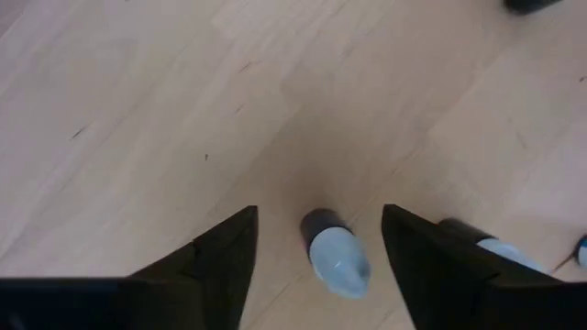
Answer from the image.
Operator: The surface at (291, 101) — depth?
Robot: The camera is 11.5 centimetres from the surface at (291, 101).
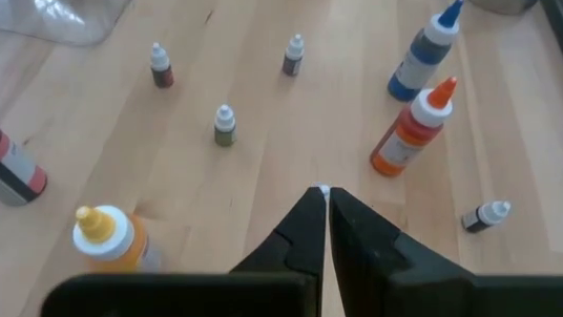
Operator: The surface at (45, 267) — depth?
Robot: The camera is 25.4 centimetres from the surface at (45, 267).
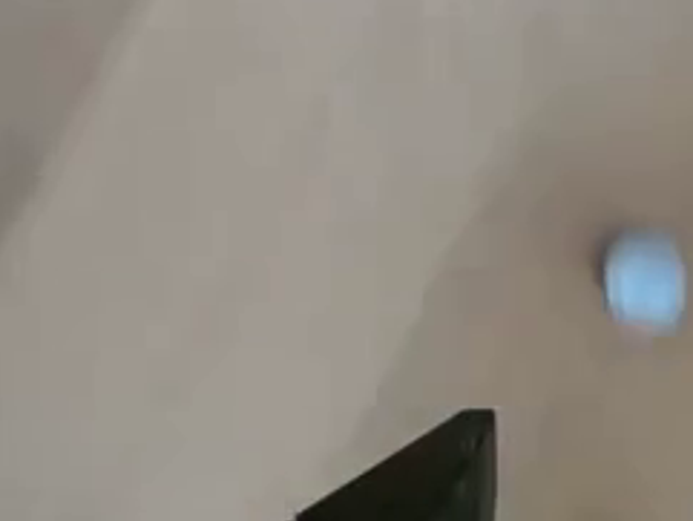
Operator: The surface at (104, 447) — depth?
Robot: The camera is 25.2 centimetres from the surface at (104, 447).
